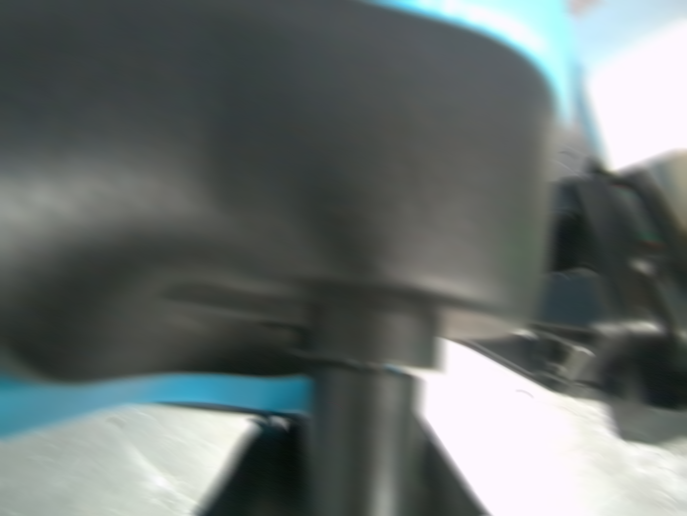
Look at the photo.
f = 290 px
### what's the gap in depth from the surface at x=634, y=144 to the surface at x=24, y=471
149 mm

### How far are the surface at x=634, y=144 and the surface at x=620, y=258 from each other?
54 mm

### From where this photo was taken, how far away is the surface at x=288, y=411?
86 mm

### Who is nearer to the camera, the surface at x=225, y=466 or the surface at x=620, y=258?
the surface at x=620, y=258

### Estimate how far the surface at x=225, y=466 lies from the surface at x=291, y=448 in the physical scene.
213 mm

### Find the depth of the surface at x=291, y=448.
64 mm

